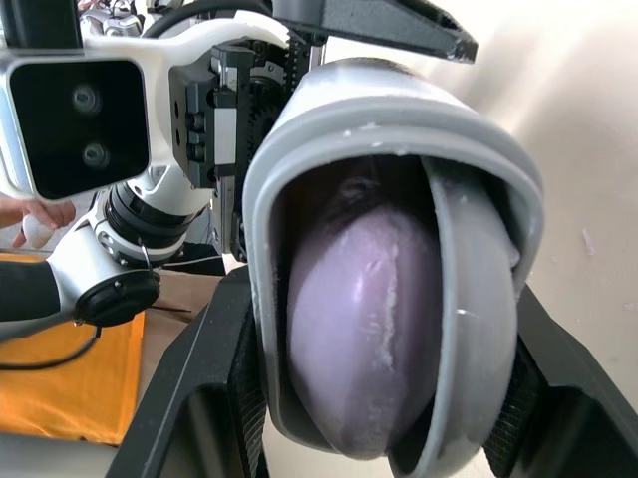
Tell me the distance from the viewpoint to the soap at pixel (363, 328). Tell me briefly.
Somewhere near 54 mm.
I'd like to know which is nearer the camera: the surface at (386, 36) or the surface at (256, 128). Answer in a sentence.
The surface at (386, 36) is the nearer one.
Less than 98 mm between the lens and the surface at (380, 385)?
Yep
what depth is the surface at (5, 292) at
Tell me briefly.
Close to 271 mm.
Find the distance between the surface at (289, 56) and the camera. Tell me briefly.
Somewhere near 127 mm.
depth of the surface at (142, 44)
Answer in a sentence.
The camera is 133 mm from the surface at (142, 44).
